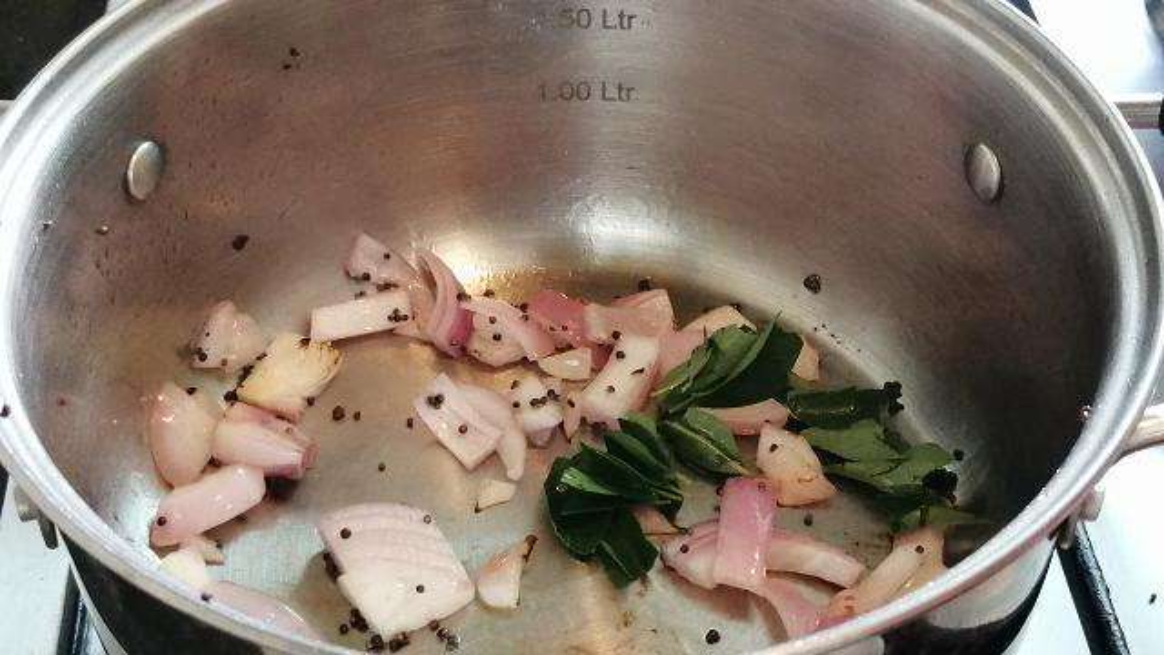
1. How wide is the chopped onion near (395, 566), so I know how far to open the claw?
31mm
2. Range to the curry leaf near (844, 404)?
426mm
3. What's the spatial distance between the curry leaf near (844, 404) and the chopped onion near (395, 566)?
98mm
